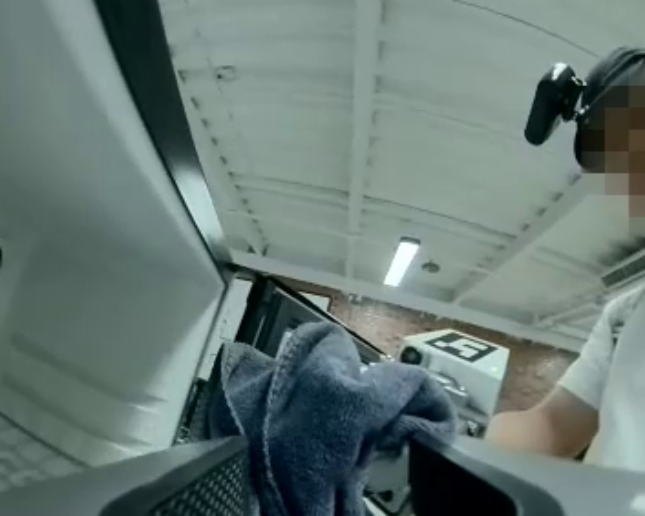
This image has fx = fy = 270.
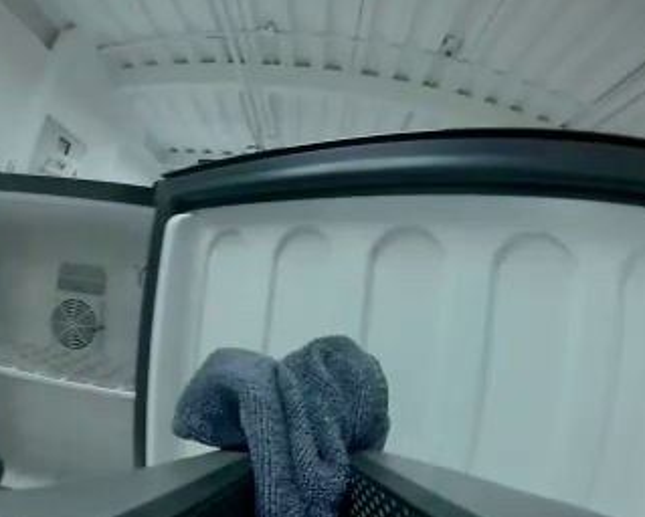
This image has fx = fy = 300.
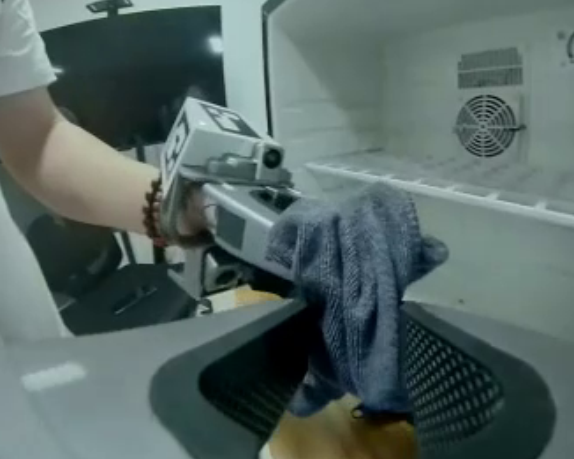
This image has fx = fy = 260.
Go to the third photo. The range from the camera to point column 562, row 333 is 0.23 metres.
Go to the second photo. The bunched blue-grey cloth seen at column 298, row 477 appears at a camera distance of 0.08 metres.
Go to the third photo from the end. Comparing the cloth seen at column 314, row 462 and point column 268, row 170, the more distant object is point column 268, row 170.
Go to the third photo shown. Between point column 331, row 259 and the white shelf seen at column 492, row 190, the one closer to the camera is point column 331, row 259.
